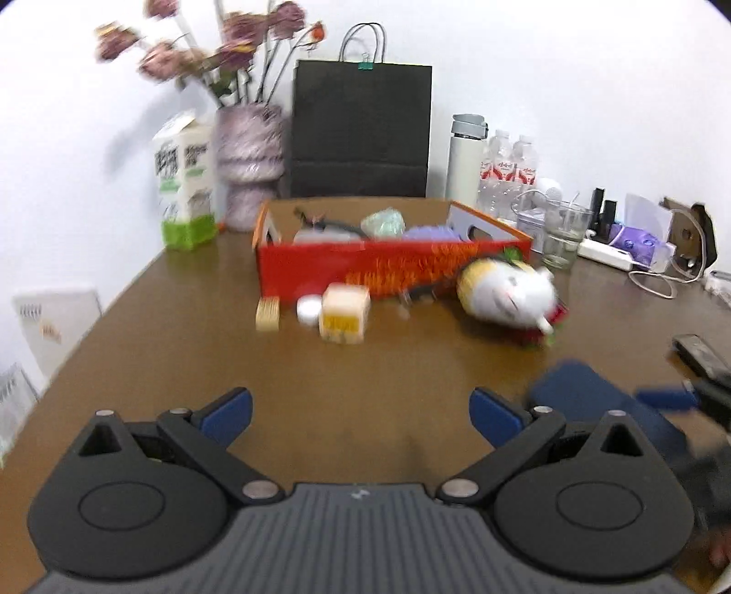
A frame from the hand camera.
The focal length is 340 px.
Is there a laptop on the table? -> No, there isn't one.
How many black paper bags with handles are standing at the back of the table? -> There is one black paper bag.
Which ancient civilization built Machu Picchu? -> The Inca
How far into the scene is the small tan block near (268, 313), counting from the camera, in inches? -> 12.5 inches.
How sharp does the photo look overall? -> Somewhat soft and blurry
